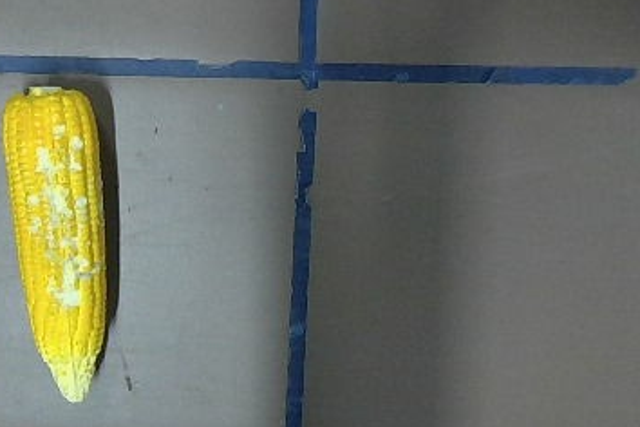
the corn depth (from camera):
43.6cm
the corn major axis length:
18.1cm
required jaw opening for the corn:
4.8cm
